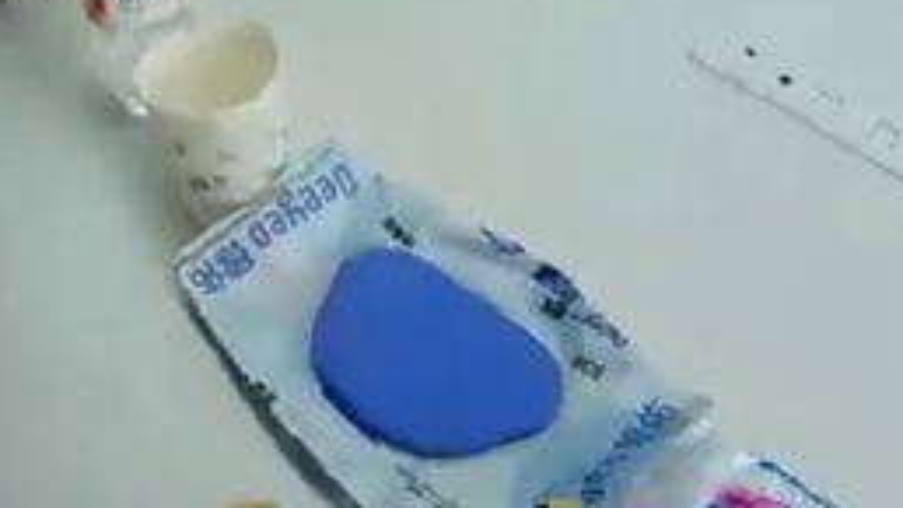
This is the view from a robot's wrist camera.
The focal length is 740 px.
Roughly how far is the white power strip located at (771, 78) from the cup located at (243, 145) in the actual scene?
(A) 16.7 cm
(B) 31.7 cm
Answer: B
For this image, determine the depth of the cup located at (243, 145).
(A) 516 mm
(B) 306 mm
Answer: B
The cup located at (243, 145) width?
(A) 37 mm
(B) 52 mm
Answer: B
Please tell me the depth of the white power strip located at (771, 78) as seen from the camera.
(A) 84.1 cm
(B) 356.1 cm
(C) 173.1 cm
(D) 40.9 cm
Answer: D
